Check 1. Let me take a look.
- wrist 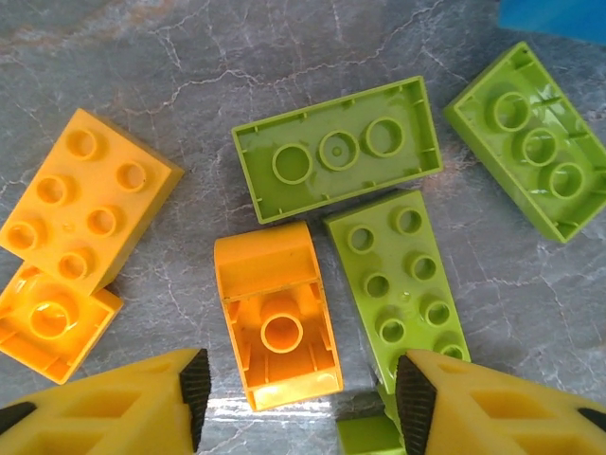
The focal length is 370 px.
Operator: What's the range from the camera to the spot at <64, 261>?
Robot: 11.1 centimetres.
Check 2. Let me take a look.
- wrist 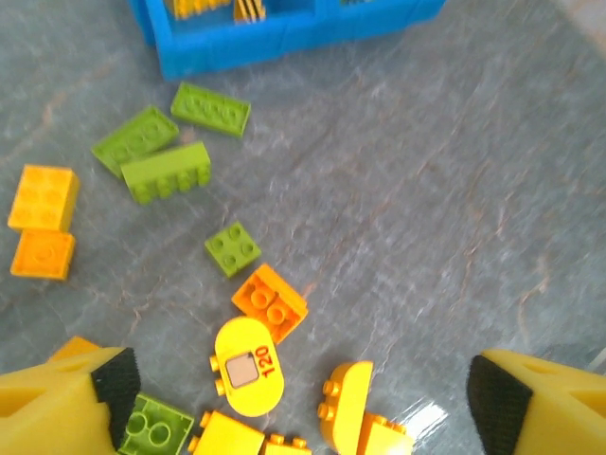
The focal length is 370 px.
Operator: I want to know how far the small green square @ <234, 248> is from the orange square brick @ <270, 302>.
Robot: 4.9 centimetres.
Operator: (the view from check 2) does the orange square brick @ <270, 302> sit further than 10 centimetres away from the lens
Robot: Yes.
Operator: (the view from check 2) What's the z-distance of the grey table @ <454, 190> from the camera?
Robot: 37.2 centimetres.
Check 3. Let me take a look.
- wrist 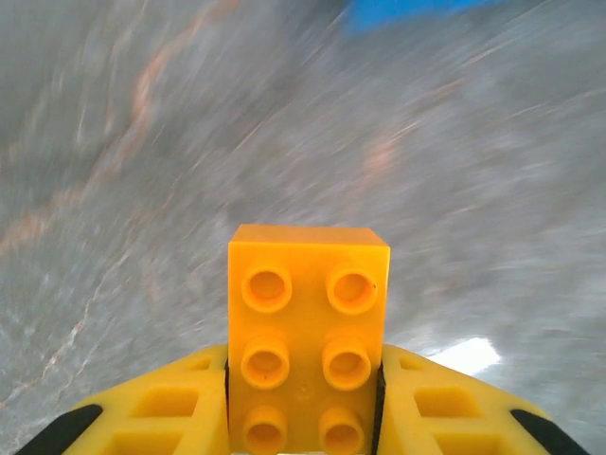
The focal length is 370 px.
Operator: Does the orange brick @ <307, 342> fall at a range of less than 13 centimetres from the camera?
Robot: Yes.
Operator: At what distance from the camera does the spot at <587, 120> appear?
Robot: 19.1 centimetres.
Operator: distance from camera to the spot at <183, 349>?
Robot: 17.4 centimetres.
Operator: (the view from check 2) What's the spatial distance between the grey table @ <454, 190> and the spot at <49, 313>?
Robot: 36.4 centimetres.
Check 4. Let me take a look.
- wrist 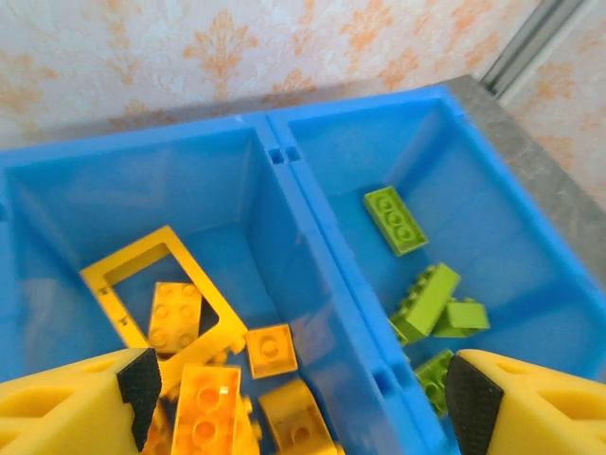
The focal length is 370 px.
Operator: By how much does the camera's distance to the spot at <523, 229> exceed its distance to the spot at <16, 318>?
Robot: 9.6 centimetres.
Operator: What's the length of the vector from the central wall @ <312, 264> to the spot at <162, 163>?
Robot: 10.7 centimetres.
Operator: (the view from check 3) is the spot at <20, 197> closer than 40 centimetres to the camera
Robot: Yes.
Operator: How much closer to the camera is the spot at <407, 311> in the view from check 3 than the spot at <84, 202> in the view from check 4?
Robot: 3.2 centimetres.
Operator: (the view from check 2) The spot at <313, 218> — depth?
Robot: 32.7 centimetres.
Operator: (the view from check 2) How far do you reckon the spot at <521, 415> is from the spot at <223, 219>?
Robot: 26.3 centimetres.
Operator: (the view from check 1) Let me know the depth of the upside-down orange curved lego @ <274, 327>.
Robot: 12.1 centimetres.
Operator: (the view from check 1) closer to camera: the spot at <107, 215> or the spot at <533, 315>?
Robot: The spot at <107, 215>.
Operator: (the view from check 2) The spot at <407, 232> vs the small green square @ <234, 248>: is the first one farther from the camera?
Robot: Yes.
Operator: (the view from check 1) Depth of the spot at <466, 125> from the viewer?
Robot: 12.3 centimetres.
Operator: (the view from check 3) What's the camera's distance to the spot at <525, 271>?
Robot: 19.1 centimetres.
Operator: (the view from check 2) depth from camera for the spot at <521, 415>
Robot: 7.2 centimetres.
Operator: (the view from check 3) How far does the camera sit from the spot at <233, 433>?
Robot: 6.1 centimetres.
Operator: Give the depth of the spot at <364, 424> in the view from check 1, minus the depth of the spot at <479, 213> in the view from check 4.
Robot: -13.4 centimetres.
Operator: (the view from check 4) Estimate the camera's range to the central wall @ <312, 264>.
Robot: 20.1 centimetres.
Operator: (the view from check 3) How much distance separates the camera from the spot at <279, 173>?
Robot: 17.6 centimetres.
